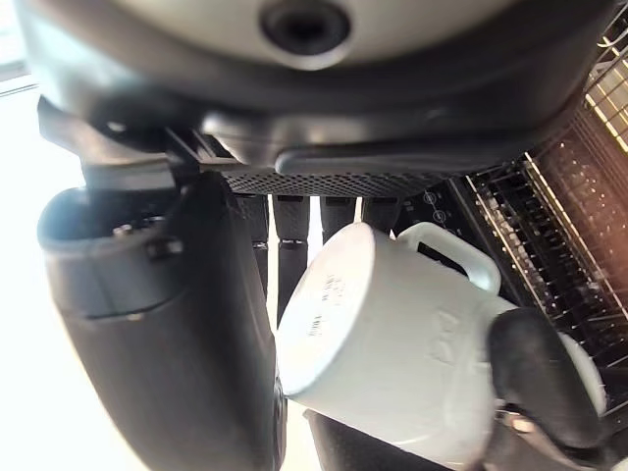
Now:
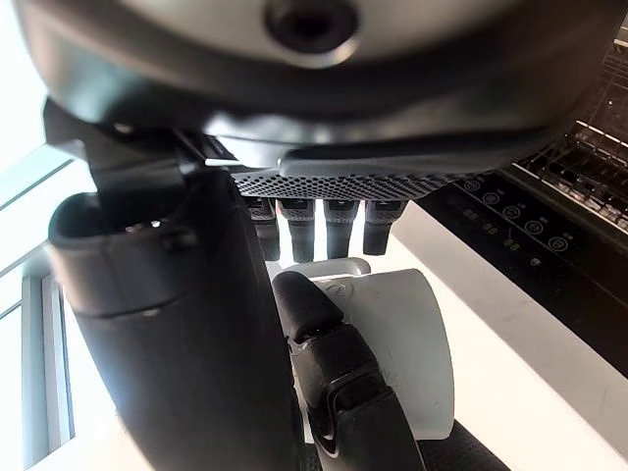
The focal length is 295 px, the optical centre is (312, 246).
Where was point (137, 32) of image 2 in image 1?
on the gripper
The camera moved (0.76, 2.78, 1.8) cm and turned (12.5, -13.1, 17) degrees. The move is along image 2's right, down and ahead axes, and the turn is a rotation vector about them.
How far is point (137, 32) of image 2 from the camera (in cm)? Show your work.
Match in image 1: it moves with the camera, so can't triangulate
Depth by eye ≈ 3.7 cm
